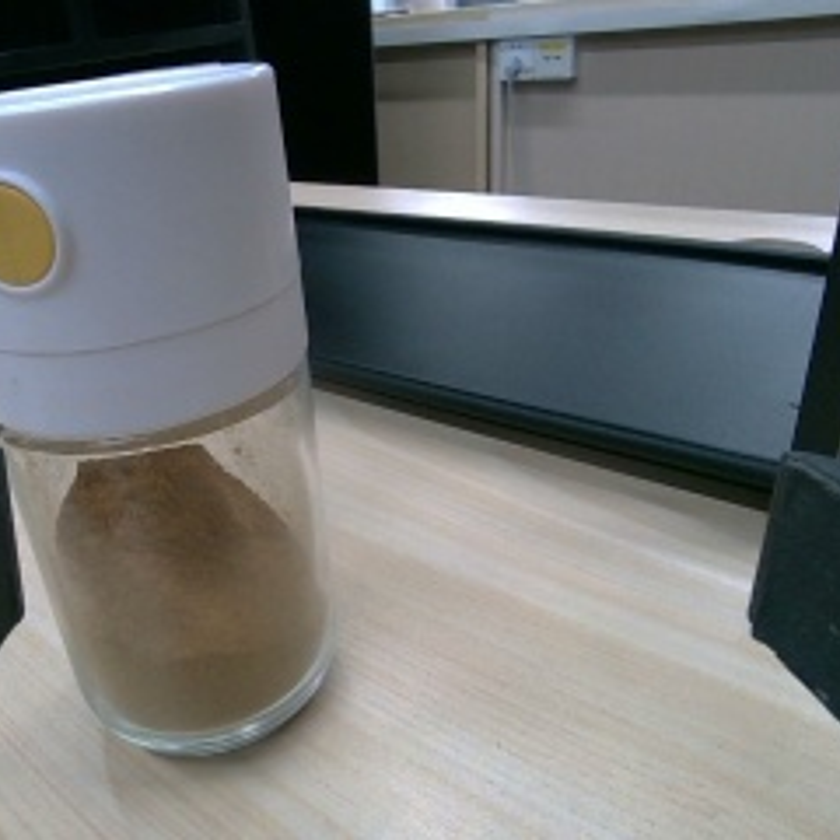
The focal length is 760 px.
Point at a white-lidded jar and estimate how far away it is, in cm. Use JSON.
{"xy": [103, 190], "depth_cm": 10.8}
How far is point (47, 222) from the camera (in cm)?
10.9
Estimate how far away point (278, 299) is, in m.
0.134
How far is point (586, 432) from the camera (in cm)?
26.9
